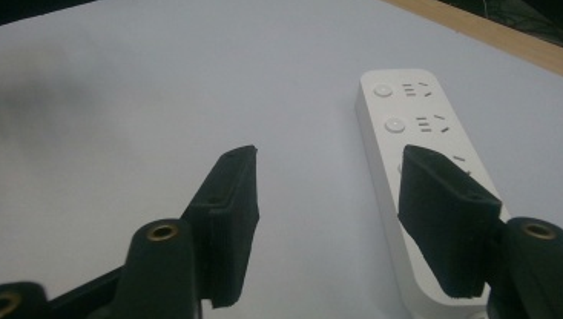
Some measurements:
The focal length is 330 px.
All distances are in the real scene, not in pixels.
<question>Kindly provide the distance between the point at [74, 279] and the point at [102, 11]. No need to be exact. Reply in plain English.</question>
<answer>Going straight from the point at [74, 279] to the point at [102, 11] covers 39 cm.</answer>
<question>Could you estimate how far the point at [293, 89] is from the camera? No need to be exact. Reply in plain English.</question>
<answer>Along the camera's viewing axis, the point at [293, 89] is 33 cm out.</answer>
<question>What depth would a depth sensor at the camera report for the point at [148, 32]? No need to be exact. Reply in plain English.</question>
<answer>The camera is separated from the point at [148, 32] by 42 cm.</answer>
